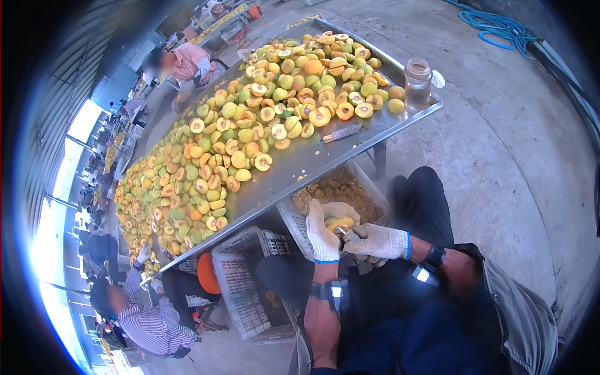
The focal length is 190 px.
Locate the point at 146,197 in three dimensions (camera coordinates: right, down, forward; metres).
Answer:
(-1.003, 0.027, 0.790)

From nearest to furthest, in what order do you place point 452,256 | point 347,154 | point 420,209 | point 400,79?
point 452,256
point 420,209
point 347,154
point 400,79

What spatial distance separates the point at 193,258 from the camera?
1.112 m

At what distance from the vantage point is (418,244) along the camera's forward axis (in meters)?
0.340

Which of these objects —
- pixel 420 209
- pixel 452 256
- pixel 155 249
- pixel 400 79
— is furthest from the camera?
pixel 155 249

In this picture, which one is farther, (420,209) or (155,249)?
(155,249)

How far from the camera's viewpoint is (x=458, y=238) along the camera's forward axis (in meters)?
0.767

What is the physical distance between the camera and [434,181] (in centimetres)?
43.2

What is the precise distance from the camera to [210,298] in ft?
3.344

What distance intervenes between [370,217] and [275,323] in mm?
845

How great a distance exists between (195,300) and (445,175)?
1699mm

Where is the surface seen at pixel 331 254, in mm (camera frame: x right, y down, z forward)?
(30, 131, 396)

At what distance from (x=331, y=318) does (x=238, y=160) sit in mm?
623

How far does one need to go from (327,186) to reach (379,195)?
349 millimetres

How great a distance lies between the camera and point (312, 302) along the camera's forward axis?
37.1 cm

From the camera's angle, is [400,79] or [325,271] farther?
[400,79]

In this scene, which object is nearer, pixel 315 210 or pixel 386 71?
pixel 315 210

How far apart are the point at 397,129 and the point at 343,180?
1.490 ft

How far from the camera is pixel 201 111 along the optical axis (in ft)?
2.161

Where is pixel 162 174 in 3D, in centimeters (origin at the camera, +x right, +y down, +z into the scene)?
(-73.9, -8.9, 69.6)

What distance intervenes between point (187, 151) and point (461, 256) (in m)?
0.959

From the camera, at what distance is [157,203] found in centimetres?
74.0

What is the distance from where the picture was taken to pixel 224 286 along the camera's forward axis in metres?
0.825
